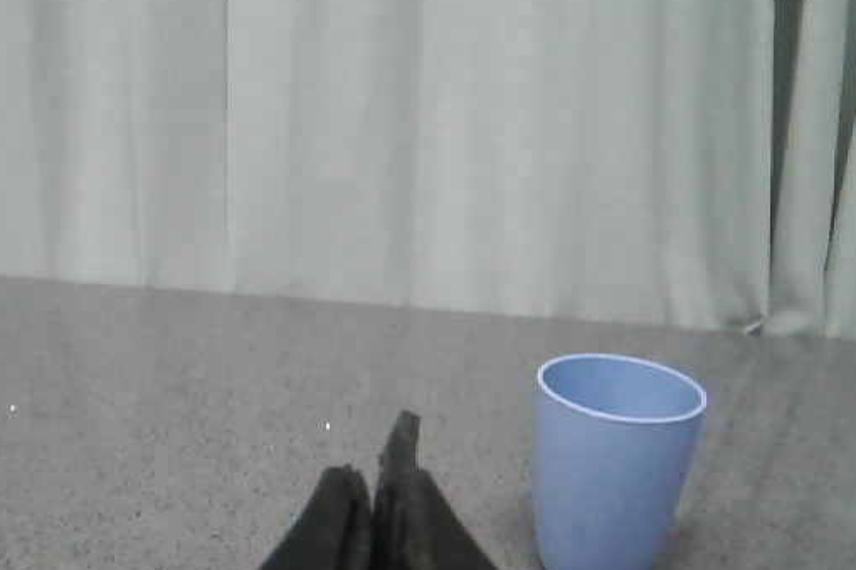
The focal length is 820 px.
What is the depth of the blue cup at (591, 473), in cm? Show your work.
Physical size ~ 6.9 cm
Endpoints: (533, 469), (684, 481)
Size in pixels = sqrt((684 - 533)**2 + (481 - 469)**2) = 151 px
Distance = focal length * physical size / size in pixels = 820 * 6.9 / 151 = 37.5 cm
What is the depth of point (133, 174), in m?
0.809
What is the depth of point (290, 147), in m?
0.780
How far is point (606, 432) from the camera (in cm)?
36.4
